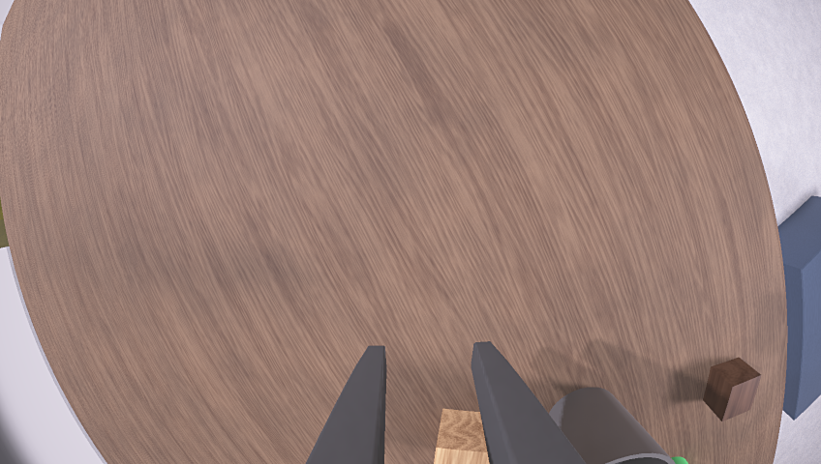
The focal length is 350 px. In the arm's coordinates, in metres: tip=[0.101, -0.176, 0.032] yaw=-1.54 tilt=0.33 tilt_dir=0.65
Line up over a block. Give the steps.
Block: pixel (461, 439)
Spot straight below the gripper: (444, 298)
Error right in the image ~ 0.016 m
Error up in the image ~ -0.089 m
Image right, in the arm's axes = (cos(yaw), sin(yaw)) = (cos(-1.54), sin(-1.54)) = (0.031, -1.000)
Image up, in the arm's axes = (-sin(yaw), cos(yaw)) = (1.000, 0.031)
Move = error right * image right + error up * image up = 0.016 * (0.031, -1.000) + (-0.089) * (1.000, 0.031) = (-0.089, -0.019) m
New position = tip + move = (0.101, -0.176) + (-0.089, -0.019) = (0.012, -0.195) m
Length of the move = sqrt((-0.089)**2 + (-0.019)**2) = 0.091 m
Lined up before the move (within 0.02 m)? 0.091 >= 0.02, so no
